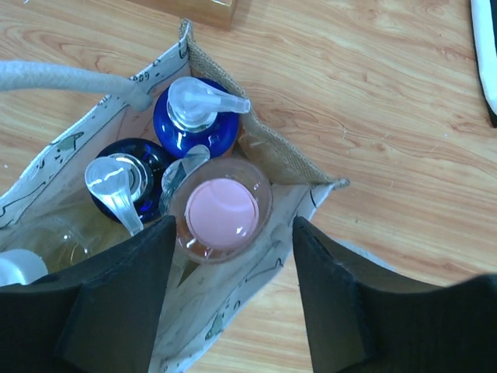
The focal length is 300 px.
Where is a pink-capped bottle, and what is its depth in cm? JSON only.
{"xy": [221, 205], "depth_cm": 12.5}
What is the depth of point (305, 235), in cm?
11.7
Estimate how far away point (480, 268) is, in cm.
35.4
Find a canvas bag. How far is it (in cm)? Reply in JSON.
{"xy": [218, 291], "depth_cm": 21.1}
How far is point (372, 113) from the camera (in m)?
0.348
